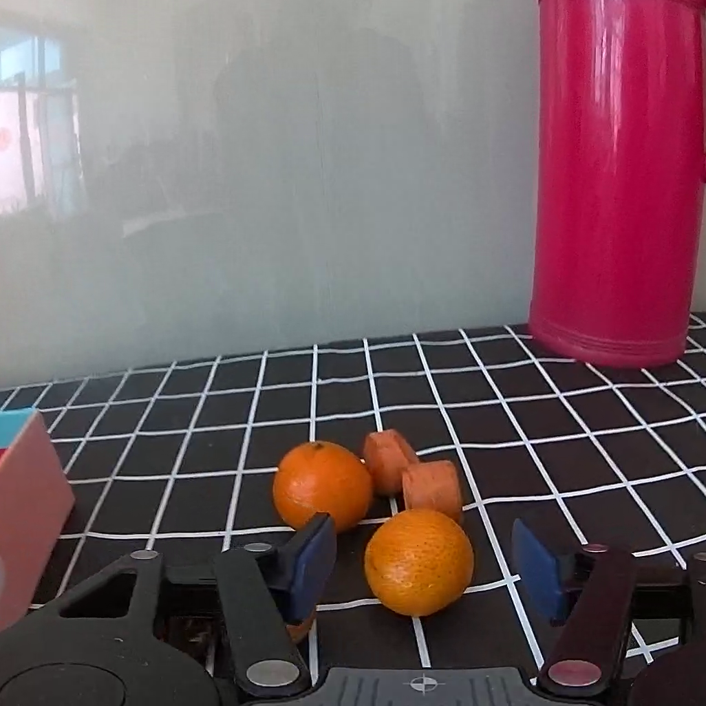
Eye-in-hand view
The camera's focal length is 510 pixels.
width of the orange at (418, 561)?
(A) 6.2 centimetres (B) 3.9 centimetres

(B)

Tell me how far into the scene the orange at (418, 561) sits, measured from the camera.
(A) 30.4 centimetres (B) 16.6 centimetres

(B)

